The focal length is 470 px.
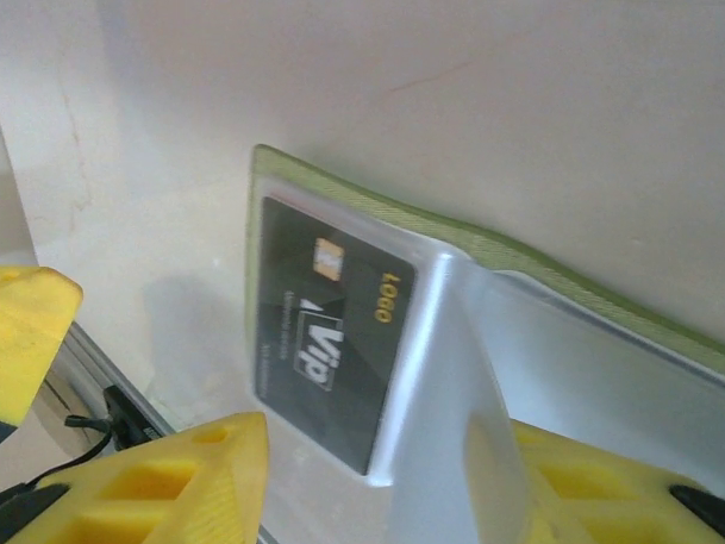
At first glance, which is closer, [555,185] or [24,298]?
[555,185]

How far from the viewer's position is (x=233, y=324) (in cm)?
22.2

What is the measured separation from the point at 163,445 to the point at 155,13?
183 mm

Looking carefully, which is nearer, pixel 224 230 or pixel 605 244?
pixel 605 244

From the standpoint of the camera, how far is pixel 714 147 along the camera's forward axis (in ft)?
0.261

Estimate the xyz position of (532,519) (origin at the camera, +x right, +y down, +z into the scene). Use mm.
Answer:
(22, 32, 61)

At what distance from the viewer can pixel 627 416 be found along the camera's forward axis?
104 mm

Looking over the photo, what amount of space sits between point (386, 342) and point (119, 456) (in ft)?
0.240

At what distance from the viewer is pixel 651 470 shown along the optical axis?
0.069 m

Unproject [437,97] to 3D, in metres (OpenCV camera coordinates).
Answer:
(0.018, -0.043, 0.113)

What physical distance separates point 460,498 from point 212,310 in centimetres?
14.7

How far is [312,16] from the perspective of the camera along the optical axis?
132mm

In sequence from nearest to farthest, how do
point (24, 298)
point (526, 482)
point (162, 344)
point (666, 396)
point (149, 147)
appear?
point (526, 482), point (666, 396), point (24, 298), point (149, 147), point (162, 344)

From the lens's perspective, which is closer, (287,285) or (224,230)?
(287,285)

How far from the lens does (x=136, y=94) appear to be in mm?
221

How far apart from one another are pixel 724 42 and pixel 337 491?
0.197 m

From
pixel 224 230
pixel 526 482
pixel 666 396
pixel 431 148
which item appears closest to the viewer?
pixel 526 482

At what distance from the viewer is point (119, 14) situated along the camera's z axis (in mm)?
209

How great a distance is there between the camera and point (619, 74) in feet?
0.282

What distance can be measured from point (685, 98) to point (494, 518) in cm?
7.9

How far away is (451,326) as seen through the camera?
0.383 feet

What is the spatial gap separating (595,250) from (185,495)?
3.48 inches

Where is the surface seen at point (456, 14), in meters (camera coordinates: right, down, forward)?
(0.021, -0.058, 0.104)
